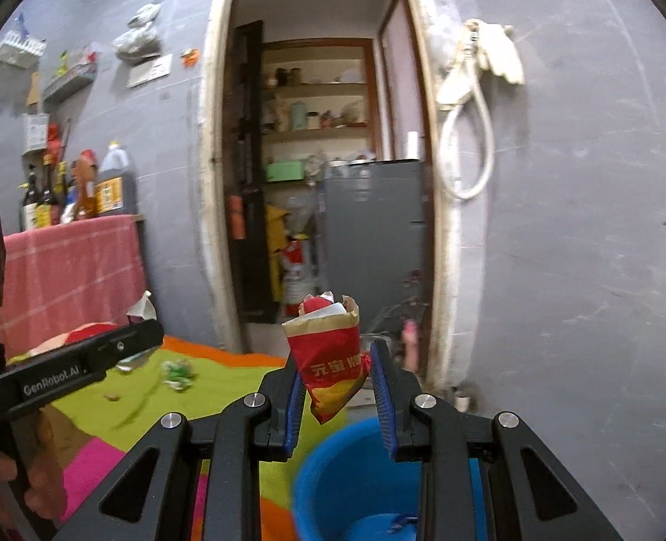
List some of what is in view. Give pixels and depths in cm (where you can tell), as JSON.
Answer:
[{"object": "doorway", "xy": [311, 191]}, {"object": "blue bucket", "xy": [338, 485], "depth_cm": 29.3}, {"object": "grey cabinet", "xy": [370, 227], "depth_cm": 115.4}, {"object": "red snack packet", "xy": [331, 368], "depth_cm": 9.7}, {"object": "grey wall", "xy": [587, 268]}, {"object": "red checked cloth", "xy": [71, 268]}]

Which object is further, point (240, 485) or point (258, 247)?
point (258, 247)

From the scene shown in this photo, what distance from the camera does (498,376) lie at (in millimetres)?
709

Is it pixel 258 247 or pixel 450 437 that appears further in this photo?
pixel 258 247

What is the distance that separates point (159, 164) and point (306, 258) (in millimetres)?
1134

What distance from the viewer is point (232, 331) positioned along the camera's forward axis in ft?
2.780

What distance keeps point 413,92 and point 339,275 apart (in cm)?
107.3

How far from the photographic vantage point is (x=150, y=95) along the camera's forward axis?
0.620 metres

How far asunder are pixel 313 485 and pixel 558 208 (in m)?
0.674

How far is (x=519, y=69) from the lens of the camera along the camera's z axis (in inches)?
16.62

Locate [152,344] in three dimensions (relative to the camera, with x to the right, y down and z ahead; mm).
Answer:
(-118, 47, 149)

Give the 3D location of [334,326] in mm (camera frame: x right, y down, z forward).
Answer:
(1, 19, 95)

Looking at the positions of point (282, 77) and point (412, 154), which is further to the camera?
point (282, 77)

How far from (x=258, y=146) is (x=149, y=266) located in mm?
1050

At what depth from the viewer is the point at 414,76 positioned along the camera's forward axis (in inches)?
46.93

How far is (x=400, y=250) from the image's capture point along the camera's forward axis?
46.71 inches

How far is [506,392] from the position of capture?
0.654 metres

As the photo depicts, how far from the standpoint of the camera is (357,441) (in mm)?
318
